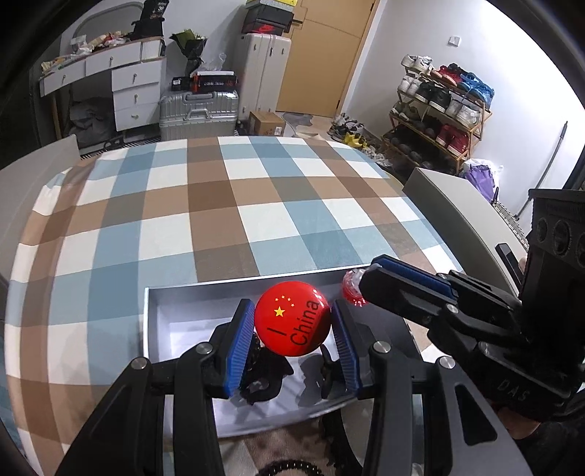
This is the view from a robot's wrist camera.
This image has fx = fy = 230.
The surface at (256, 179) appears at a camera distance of 13 in.
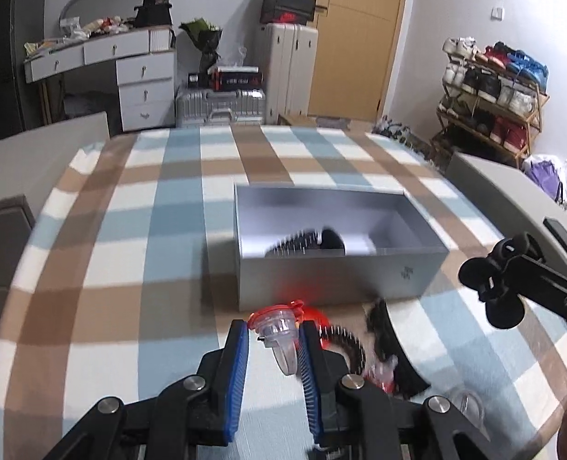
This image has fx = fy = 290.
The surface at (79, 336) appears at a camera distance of 7 in.
